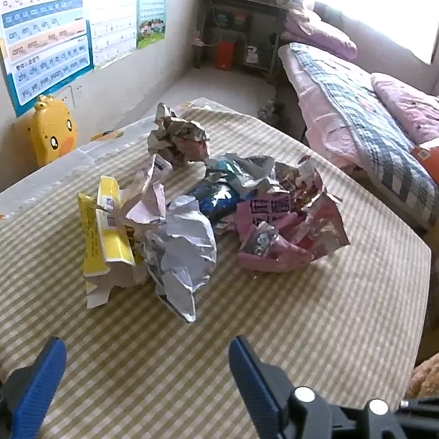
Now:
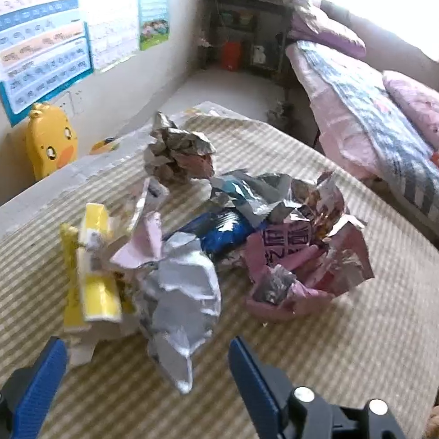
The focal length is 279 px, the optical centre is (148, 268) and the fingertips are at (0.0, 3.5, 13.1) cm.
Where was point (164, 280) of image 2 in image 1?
[170, 231]
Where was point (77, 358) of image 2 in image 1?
[94, 303]
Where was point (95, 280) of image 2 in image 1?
[111, 233]
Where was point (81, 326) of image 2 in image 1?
[100, 270]
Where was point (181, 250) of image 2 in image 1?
[184, 209]
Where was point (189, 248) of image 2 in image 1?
[190, 207]
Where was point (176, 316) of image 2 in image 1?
[181, 260]
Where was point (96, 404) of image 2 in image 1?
[111, 343]
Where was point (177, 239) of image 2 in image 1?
[180, 200]
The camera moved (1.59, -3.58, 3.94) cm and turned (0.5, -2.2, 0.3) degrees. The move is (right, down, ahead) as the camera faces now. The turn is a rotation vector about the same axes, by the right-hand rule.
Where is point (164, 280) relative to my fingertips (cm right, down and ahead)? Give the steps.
Match in image 1: (170, 231)
Lens distortion: small
With the camera's turn undone = (170, 231) rotated by (-0.5, 2.2, -0.3) degrees = (181, 233)
Disparity in y = 233 - 280 = -47 px
Pixels from centre = 233 - 268 = -35 px
Depth = (focal length * move down - pixels from centre * move ahead) / disparity = (279 * (-3.58) - (-35) * 3.94) / (-47) = (-998.82 - (-137.9)) / (-47) = -860.92 / (-47) = 18.3 cm
Right of the camera = (x - centre x) * depth / focal length = (164 - 148) * 18.3 / 279 = 1.0 cm
Down from the camera = (y - centre y) * depth / focal length = (280 - 268) * 18.3 / 279 = 0.8 cm
Offset = (right, down, depth) - fingertips = (1.0, 0.8, 18.3) - (0.0, 3.5, 13.1) = (1.0, -2.7, 5.2) cm
Between the fingers? no
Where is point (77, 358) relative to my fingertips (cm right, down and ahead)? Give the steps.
Match in image 1: (94, 303)
Lens distortion: too large to triangulate
Estimated depth ~ 19.9 cm
Right of the camera ~ -5.4 cm
Down from the camera ~ 6.9 cm
Offset = (right, down, depth) - fingertips = (-5.4, 6.9, 19.9) - (0.0, 3.5, 13.1) = (-5.4, 3.4, 6.8) cm
Between the fingers? no
